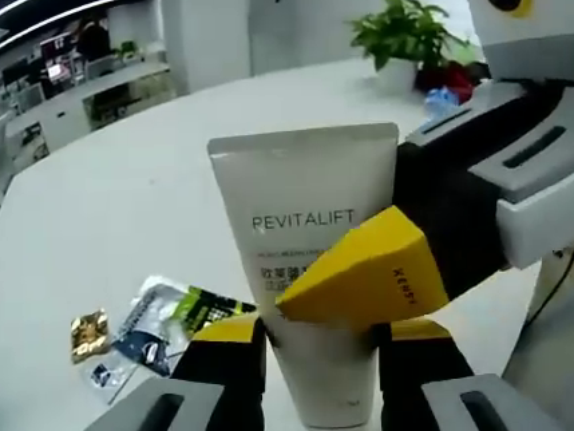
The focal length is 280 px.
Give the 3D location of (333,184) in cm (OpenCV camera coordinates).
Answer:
(1.3, -0.9, 7.6)

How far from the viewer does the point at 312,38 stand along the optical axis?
2502mm

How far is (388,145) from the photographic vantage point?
2.94 inches

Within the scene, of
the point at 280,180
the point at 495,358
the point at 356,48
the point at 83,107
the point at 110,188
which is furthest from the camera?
the point at 356,48

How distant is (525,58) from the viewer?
0.068m

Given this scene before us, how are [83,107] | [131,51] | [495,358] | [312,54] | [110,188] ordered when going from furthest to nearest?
[131,51]
[312,54]
[83,107]
[110,188]
[495,358]

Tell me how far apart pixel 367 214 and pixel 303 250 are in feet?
0.072

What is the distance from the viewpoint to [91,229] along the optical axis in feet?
1.347

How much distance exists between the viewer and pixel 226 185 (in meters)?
0.081

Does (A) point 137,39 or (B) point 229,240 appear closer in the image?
(B) point 229,240

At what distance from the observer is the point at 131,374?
22.9 centimetres

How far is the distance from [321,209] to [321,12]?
2.955 metres

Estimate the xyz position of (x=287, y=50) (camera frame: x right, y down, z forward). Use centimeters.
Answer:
(-3.3, -185.0, 280.7)

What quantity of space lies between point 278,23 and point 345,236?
3.345 metres

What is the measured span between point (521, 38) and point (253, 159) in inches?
4.31

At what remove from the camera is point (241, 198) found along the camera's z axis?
82mm

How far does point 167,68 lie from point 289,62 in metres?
1.488

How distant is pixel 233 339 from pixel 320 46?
300.2 centimetres

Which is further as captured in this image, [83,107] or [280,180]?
[83,107]

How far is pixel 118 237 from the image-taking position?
1.286 feet

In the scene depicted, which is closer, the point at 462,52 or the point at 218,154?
the point at 218,154

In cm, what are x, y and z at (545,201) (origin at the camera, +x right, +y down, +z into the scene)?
(5.8, -0.2, 4.4)

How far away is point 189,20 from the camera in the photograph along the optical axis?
6.576ft
